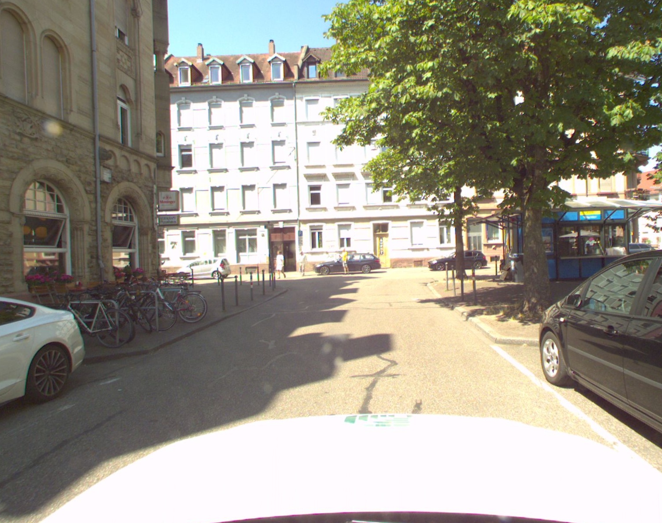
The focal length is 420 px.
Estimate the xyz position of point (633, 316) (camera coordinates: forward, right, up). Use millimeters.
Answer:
(3222, 2466, -444)

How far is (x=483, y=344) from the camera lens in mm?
6864

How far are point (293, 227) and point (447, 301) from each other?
24852 millimetres

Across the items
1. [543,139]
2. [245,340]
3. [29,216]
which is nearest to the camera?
[543,139]

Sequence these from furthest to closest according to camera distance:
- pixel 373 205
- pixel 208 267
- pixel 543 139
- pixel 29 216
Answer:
pixel 373 205
pixel 208 267
pixel 29 216
pixel 543 139

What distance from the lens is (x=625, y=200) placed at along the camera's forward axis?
14.4m

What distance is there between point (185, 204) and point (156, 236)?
20390 mm

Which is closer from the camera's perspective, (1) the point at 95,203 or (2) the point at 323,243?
(1) the point at 95,203

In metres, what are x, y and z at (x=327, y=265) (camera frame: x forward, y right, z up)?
(30.58, -0.05, -0.24)

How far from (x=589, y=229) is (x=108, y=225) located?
17.0 metres

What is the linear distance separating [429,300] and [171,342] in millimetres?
7597

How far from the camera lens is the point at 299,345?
7.50 metres

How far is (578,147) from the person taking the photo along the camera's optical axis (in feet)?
28.6

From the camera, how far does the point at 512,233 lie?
16.9m

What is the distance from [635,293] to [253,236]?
113 feet

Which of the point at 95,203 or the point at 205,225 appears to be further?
the point at 205,225

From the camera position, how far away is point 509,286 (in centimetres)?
1448

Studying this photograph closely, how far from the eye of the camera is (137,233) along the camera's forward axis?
16.6 meters

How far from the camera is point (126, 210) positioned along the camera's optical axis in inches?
642

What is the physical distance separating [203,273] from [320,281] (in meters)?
11.9

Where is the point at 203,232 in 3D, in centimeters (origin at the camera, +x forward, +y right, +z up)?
(3674, -1040, 239)

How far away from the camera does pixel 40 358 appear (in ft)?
17.8

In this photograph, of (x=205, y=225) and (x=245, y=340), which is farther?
(x=205, y=225)
